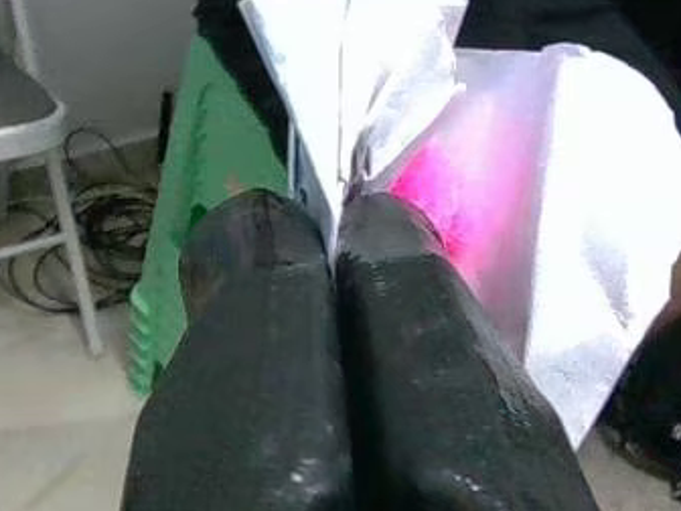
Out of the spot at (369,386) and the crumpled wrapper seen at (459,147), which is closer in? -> spot at (369,386)
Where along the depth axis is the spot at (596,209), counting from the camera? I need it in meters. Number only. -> 0.112
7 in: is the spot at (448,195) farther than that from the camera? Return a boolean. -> False
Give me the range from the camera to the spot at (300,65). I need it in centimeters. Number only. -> 9.8
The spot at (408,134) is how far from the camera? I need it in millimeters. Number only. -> 106
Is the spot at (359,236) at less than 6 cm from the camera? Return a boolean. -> False
